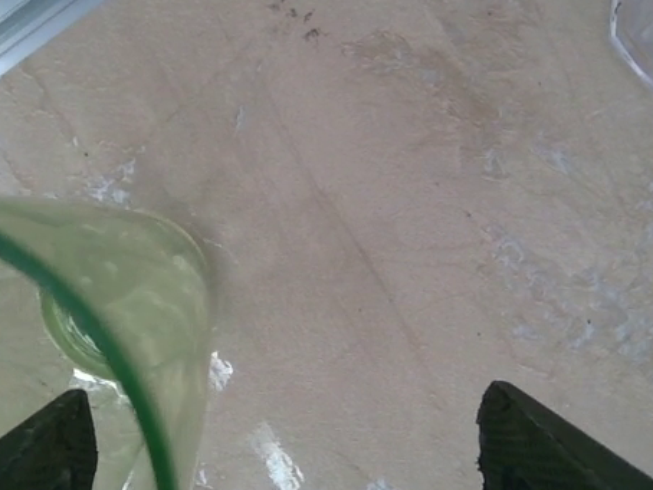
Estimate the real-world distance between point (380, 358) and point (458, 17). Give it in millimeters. 128
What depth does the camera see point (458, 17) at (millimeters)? 206
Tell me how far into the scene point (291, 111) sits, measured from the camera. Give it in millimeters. 206
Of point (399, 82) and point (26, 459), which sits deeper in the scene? point (399, 82)
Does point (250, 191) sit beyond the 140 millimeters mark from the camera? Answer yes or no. yes
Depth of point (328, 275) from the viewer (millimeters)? 209
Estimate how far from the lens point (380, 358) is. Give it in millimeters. 211
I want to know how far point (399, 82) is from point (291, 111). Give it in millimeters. 41
